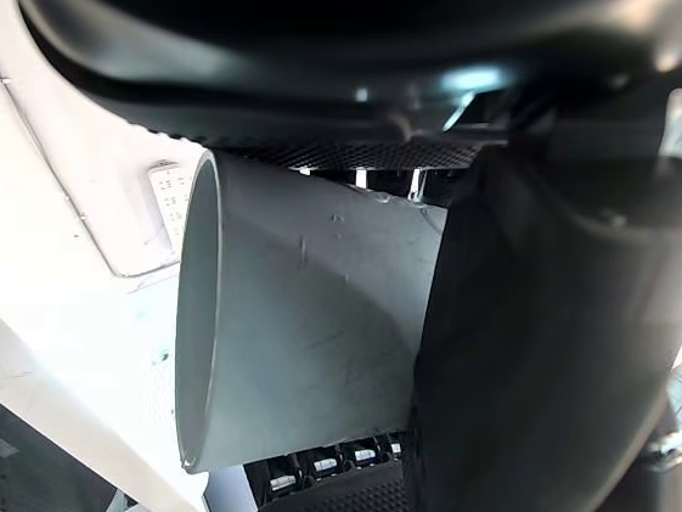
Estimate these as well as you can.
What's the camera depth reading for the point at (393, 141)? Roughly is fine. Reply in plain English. The point at (393, 141) sits about 61mm away.
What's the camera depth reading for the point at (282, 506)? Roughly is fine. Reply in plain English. The point at (282, 506) sits about 136mm away.
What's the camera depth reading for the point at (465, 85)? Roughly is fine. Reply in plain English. The point at (465, 85) sits about 49mm away.
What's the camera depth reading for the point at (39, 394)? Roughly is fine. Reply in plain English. The point at (39, 394) sits about 274mm away.
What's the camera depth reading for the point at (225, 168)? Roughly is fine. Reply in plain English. The point at (225, 168) sits about 77mm away.
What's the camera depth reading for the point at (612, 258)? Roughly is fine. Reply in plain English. The point at (612, 258) sits about 45mm away.
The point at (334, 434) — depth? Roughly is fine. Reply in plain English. About 83mm.
